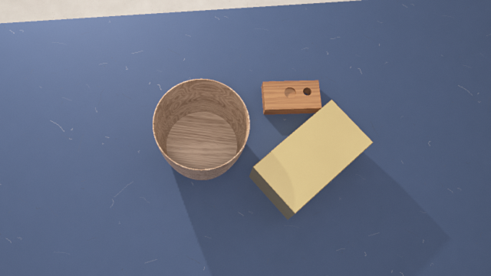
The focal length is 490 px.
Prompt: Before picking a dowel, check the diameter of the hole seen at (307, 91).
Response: about 1.2 centimetres

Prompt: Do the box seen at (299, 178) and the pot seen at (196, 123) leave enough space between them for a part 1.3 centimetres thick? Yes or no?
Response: yes

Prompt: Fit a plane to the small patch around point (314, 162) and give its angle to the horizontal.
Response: about 0°

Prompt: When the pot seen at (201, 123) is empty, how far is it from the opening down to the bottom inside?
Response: about 9.1 centimetres

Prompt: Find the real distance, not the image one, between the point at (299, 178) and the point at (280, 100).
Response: about 12.5 centimetres

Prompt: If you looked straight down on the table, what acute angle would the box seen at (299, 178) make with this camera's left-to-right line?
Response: about 42°

